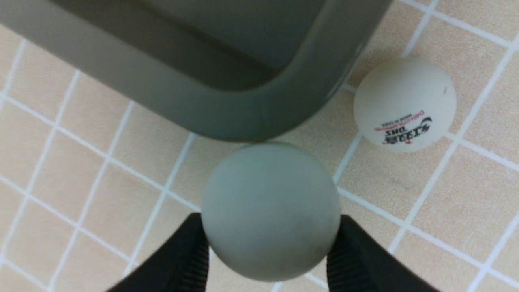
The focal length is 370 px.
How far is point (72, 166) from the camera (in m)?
0.22
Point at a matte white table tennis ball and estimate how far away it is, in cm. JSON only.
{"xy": [271, 209], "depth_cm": 9.6}
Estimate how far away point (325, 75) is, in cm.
9.4
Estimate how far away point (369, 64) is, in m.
0.18
